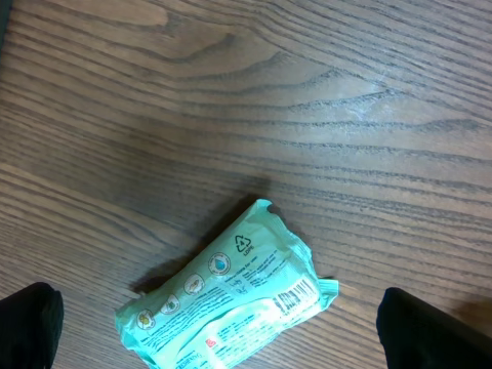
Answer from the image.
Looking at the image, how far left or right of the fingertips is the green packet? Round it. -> Right 2 cm.
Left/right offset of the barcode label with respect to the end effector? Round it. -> Right 5 cm.
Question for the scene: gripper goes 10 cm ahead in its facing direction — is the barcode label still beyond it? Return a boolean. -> False
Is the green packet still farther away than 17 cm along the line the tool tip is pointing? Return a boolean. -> False
